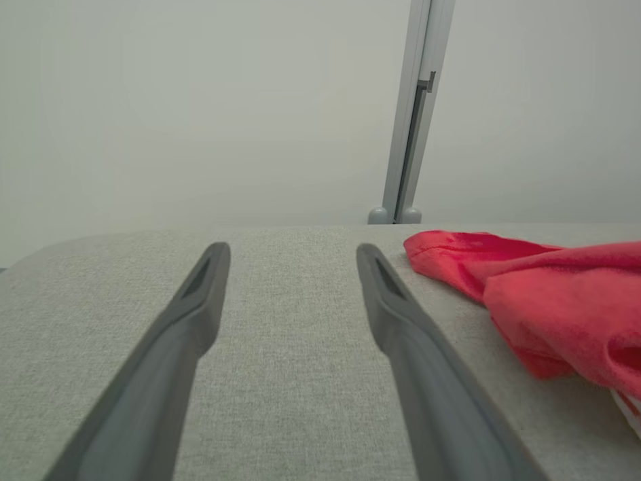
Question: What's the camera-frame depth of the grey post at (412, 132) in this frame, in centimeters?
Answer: approximately 64.5 centimeters

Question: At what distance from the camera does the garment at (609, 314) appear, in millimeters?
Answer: approximately 154 millimeters

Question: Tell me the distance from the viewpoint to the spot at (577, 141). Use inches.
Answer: approximately 25.7 inches

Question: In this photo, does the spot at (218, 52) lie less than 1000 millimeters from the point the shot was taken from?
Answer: yep

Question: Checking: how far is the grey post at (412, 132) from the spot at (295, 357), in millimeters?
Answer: approximately 544 millimeters

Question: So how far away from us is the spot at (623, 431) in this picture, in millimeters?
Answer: approximately 188 millimeters

